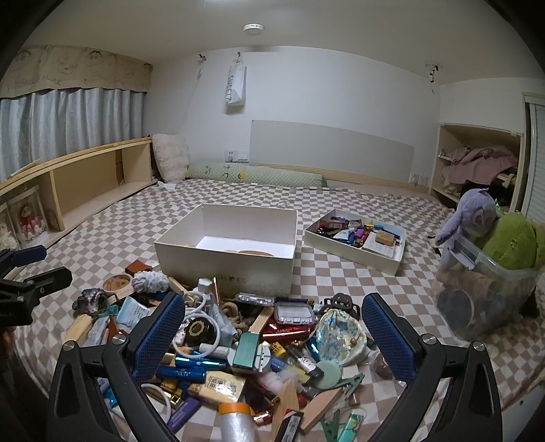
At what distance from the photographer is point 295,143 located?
1.286 m

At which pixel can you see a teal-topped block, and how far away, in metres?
[247, 350], 0.268 metres

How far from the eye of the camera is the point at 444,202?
115.5cm

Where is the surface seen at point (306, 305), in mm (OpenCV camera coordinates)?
(64, 144, 402)

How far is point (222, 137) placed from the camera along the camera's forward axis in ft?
4.259

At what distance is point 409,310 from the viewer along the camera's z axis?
0.394 m

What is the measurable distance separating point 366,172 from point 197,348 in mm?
1428

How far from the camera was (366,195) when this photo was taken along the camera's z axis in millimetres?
1166

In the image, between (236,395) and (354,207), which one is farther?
(354,207)

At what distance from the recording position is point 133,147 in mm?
1008

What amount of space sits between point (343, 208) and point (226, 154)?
0.872m

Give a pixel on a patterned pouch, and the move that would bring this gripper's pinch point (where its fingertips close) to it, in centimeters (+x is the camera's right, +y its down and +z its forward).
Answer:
(341,333), offset (11.3, 13.5, 19.0)

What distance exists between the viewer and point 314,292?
0.466 metres

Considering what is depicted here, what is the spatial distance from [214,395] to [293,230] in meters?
0.497

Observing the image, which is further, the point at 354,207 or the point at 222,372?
the point at 354,207

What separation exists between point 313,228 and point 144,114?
1548 millimetres

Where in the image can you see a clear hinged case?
(294, 313)

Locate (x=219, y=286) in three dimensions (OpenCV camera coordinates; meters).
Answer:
(-0.118, 0.114, 0.432)

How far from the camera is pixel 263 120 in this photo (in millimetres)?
1229

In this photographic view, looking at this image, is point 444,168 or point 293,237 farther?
point 444,168
